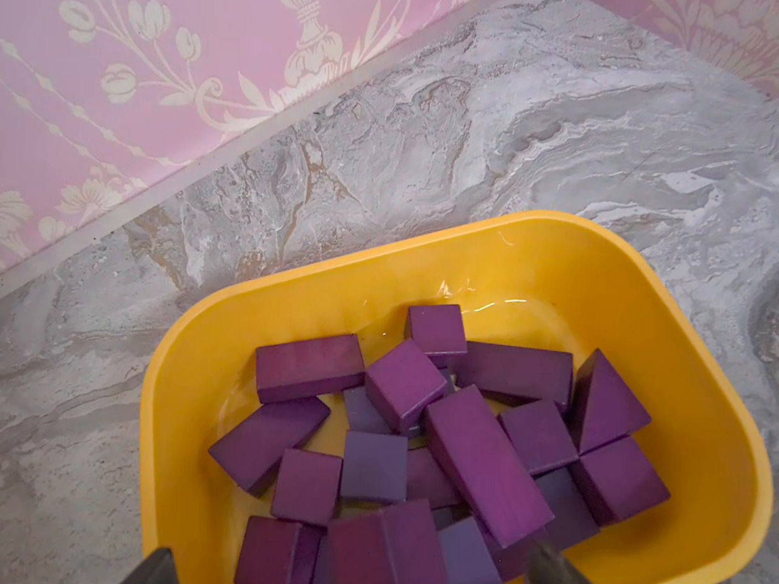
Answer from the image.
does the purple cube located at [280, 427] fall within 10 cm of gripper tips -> No.
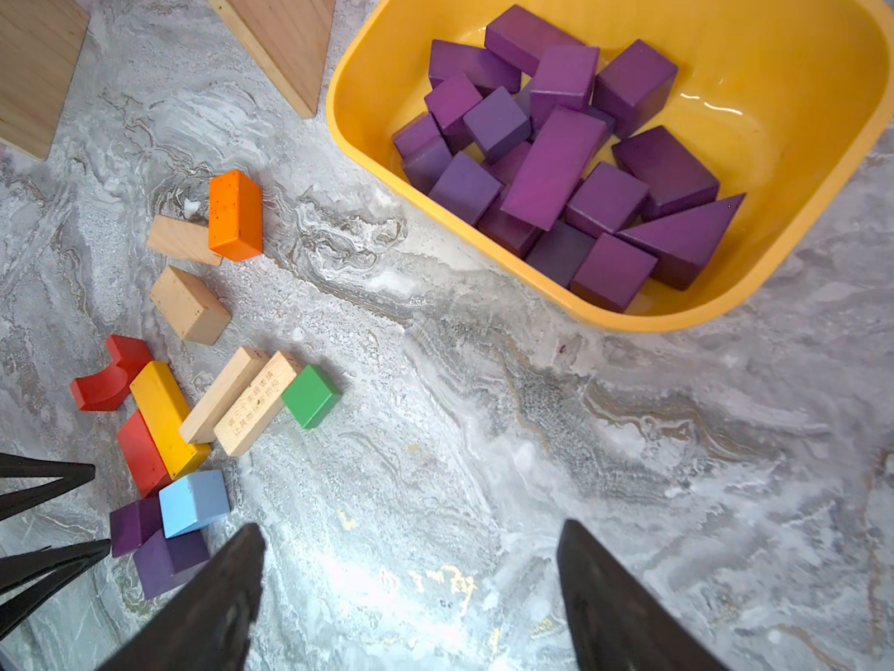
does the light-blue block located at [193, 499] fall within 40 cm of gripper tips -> Yes.
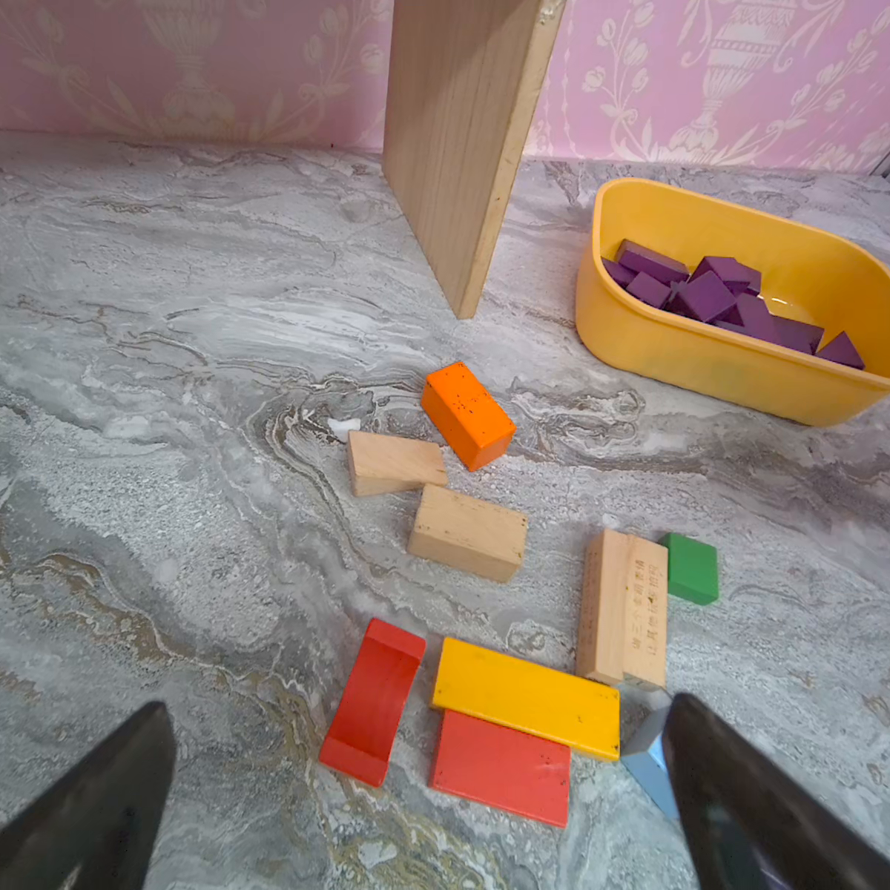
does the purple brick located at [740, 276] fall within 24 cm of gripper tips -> No.
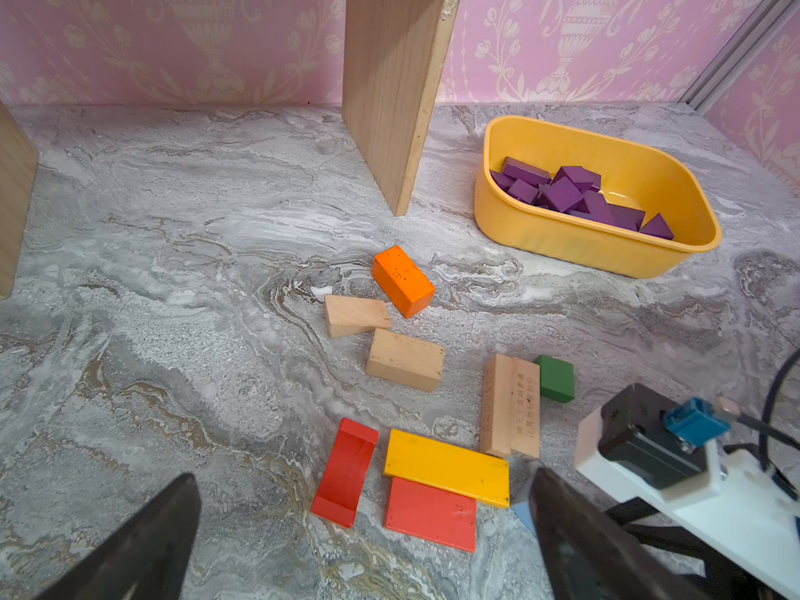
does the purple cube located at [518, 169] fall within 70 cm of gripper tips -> Yes.
